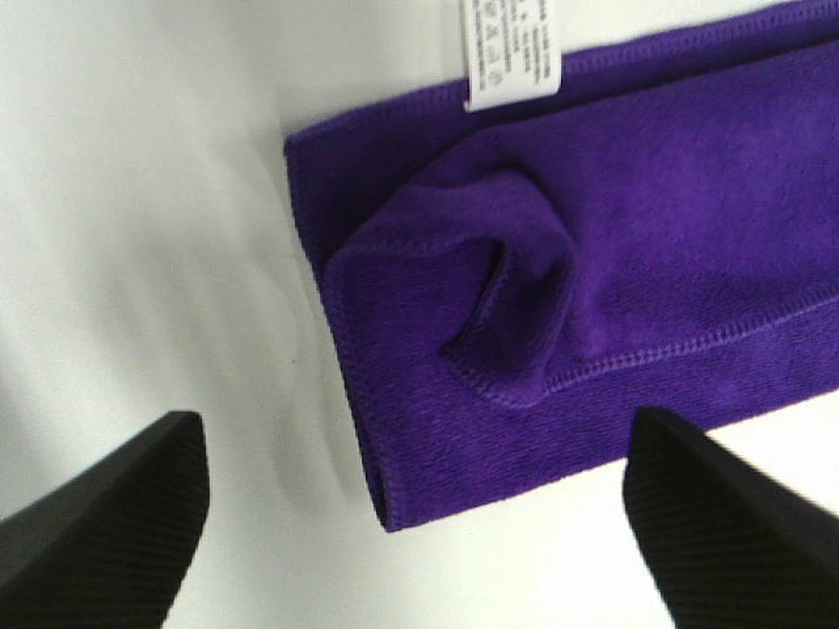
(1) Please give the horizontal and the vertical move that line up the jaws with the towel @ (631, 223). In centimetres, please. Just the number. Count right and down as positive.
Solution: 6.4, -2.2
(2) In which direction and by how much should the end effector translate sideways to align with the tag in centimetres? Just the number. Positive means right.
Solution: 2.8
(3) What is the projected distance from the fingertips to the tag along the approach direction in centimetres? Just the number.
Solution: 9.6
